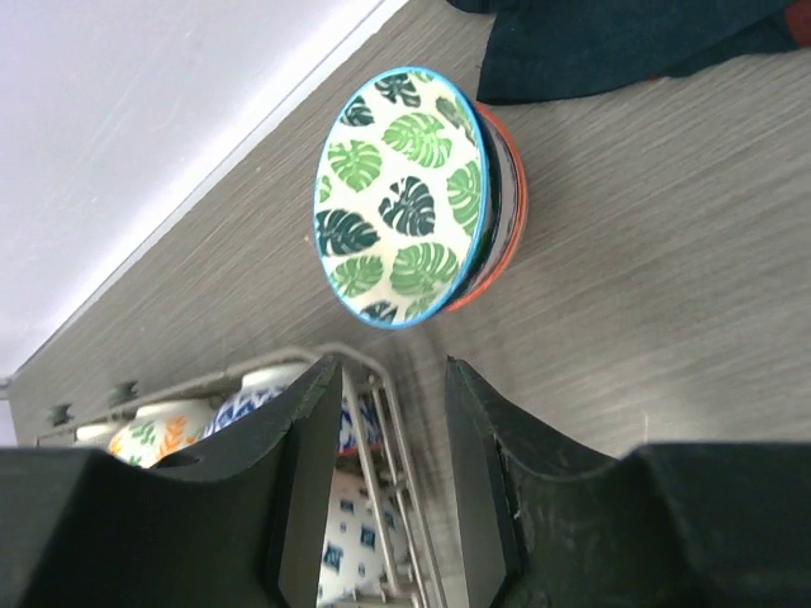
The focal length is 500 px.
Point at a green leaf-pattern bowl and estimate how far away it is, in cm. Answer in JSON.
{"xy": [401, 205], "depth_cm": 29.1}
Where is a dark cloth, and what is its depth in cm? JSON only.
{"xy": [553, 50], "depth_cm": 27.2}
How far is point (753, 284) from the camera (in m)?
0.231
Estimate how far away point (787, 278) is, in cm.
22.4
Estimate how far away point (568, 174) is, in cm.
27.8
